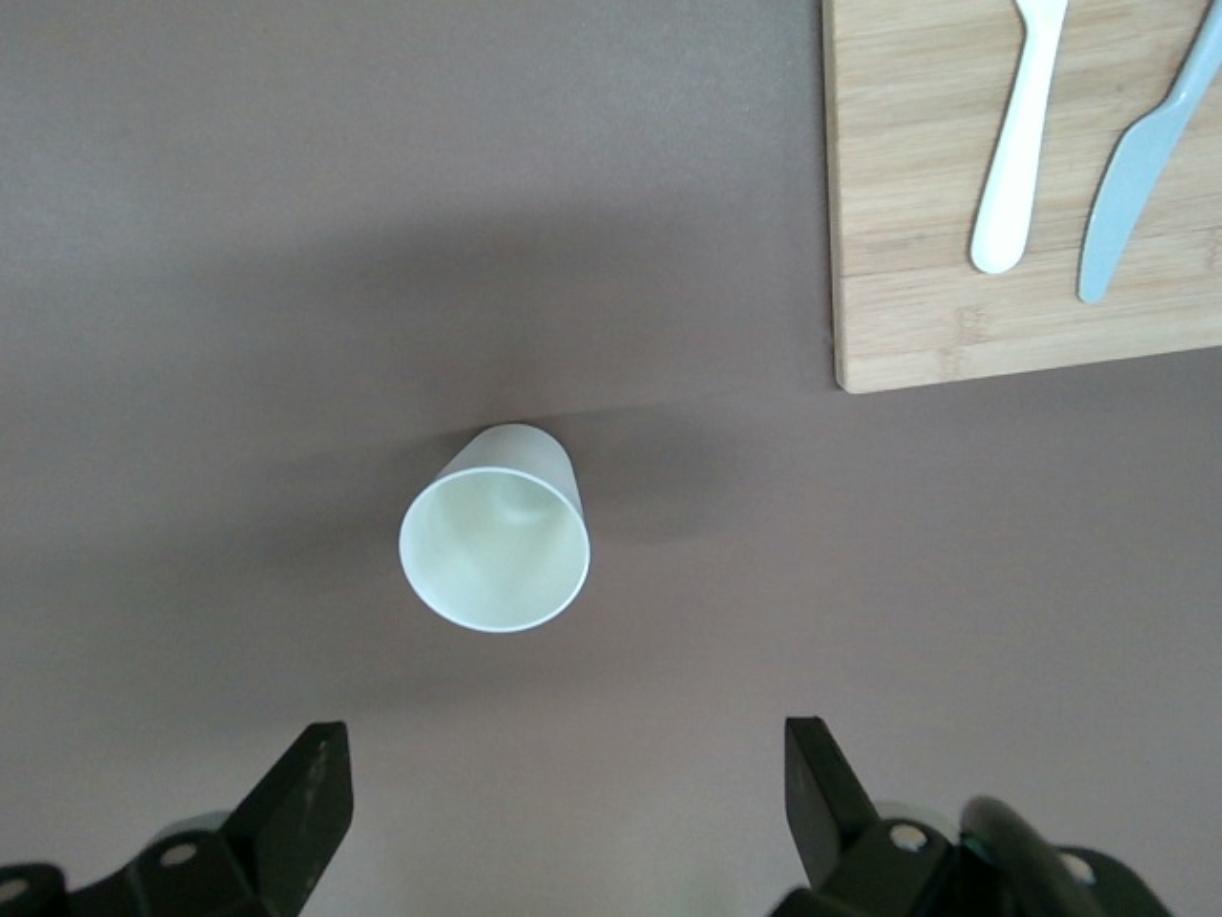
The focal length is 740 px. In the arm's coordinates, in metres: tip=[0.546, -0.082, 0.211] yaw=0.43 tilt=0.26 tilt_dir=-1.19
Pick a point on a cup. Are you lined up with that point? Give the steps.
Cup: at (495, 556)
Spot straight below the gripper: (593, 424)
Offset right in the picture ≈ -0.046 m
Offset up in the picture ≈ -0.052 m
Picture right, in the arm's axes = (cos(yaw), sin(yaw)) = (cos(0.43), sin(0.43)) = (0.909, 0.417)
Picture up, in the arm's axes = (-sin(yaw), cos(yaw)) = (-0.417, 0.909)
Move = offset right · picture right + offset up · picture up = -0.046 · (0.909, 0.417) + (-0.052) · (-0.417, 0.909) = (-0.020, -0.066) m
Target = tip + move = (0.546, -0.082) + (-0.020, -0.066) = (0.526, -0.148) m
Distance to move = √((-0.020)² + (-0.066)²) = 0.069 m
Lined up (within 0.02 m)? 0.069 ≥ 0.02, so no
